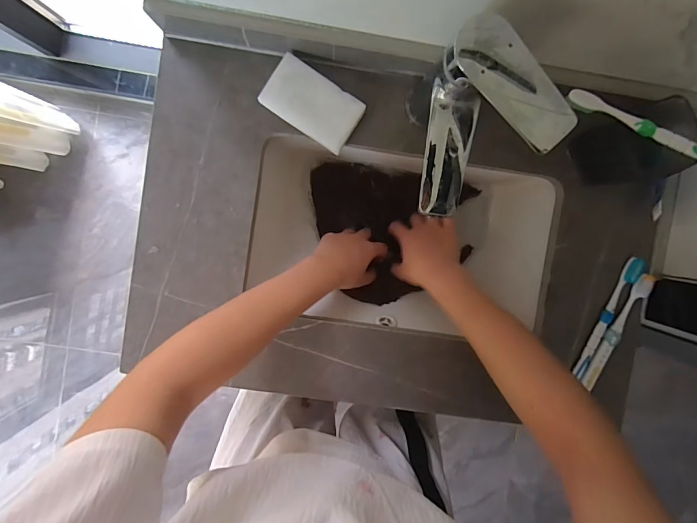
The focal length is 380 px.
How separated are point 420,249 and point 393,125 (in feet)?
0.504

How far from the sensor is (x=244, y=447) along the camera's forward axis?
0.506 meters

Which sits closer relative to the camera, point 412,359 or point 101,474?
point 101,474

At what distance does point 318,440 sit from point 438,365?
177 mm

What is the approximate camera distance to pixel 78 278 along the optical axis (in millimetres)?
1268

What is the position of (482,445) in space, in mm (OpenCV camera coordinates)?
(461, 627, 1333)

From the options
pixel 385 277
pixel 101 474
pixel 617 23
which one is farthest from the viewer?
pixel 385 277

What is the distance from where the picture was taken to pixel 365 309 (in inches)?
19.74

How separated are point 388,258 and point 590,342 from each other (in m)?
0.263

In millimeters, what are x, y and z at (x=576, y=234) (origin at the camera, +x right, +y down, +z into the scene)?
(271, -33, 443)

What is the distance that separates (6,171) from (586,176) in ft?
4.855

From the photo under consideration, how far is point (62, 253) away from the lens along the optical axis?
131.1 cm

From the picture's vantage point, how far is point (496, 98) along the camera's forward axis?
0.817 ft

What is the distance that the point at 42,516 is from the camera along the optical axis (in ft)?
0.650

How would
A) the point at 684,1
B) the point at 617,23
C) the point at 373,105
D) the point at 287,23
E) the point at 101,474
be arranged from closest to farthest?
the point at 101,474, the point at 684,1, the point at 617,23, the point at 287,23, the point at 373,105

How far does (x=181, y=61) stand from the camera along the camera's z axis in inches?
16.07

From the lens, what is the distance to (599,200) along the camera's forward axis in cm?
43.4

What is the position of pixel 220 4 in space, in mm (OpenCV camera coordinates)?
(-125, -252, 362)

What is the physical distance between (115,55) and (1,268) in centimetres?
78.3

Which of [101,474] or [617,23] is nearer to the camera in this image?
[101,474]

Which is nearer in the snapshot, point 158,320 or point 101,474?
point 101,474

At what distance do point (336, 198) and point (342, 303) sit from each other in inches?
5.80

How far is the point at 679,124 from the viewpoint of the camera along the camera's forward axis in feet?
1.135
